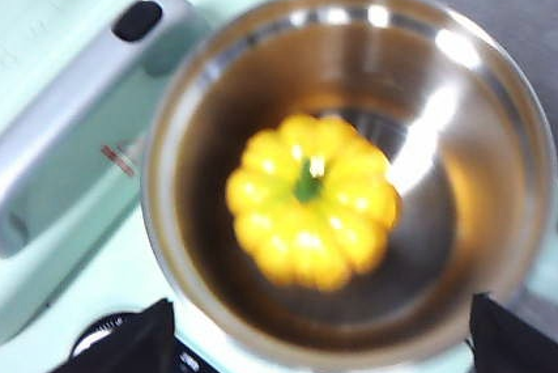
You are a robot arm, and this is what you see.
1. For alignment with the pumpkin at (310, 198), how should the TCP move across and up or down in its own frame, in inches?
left by 0.2; down by 1.1
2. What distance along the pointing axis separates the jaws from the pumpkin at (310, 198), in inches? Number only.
5.0
